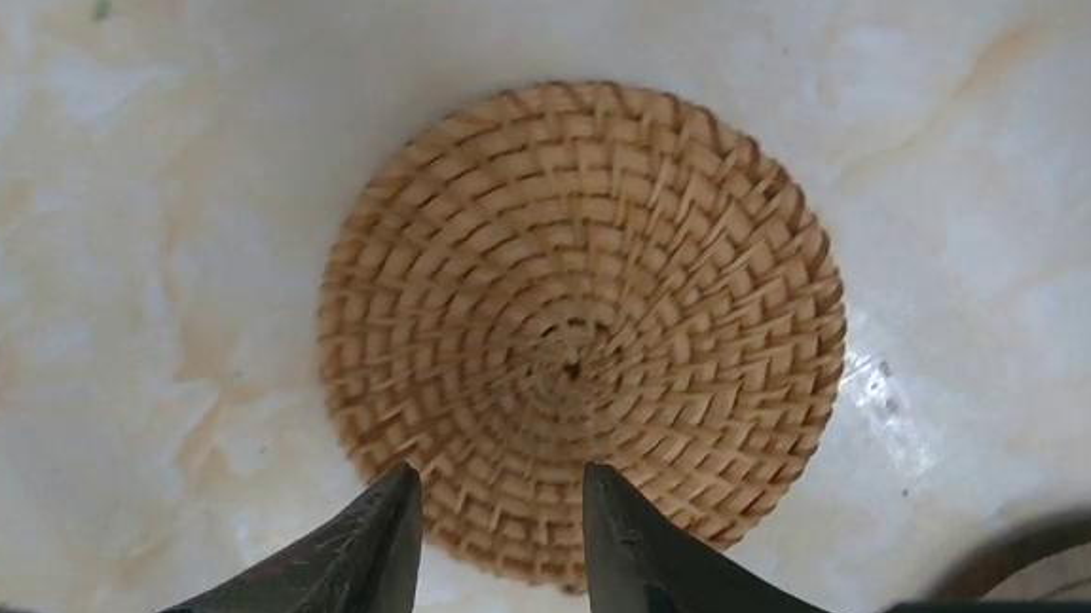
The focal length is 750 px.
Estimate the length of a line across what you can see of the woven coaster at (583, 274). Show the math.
Real span: about 10.4 cm
Opposite edges: (329, 406), (828, 254)
Span in the image = sqrt((828 - 329)^2 + (406 - 254)^2) = 522 px
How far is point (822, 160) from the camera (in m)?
0.143
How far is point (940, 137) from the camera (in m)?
0.141
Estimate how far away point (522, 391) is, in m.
0.143
